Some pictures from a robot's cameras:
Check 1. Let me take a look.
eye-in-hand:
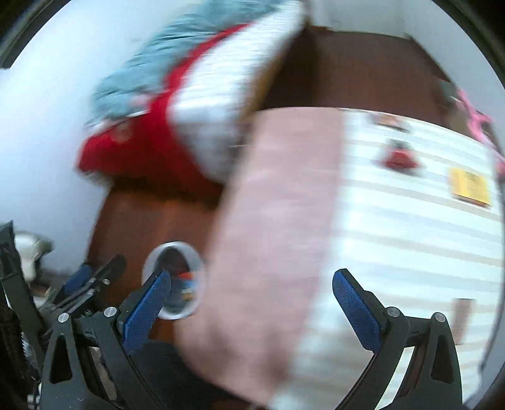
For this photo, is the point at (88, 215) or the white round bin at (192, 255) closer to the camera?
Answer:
the white round bin at (192, 255)
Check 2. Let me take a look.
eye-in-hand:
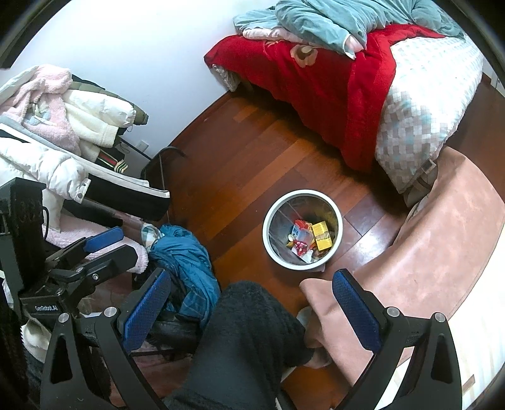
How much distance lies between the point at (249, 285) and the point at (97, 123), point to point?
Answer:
91.5 cm
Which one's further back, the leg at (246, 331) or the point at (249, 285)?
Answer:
the point at (249, 285)
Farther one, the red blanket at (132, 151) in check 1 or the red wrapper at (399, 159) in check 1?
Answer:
the red blanket
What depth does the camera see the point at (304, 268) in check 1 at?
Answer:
24.5 cm
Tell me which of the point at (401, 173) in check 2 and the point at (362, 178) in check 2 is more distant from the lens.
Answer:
the point at (362, 178) in check 2
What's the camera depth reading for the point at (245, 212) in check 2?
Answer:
95.4 cm
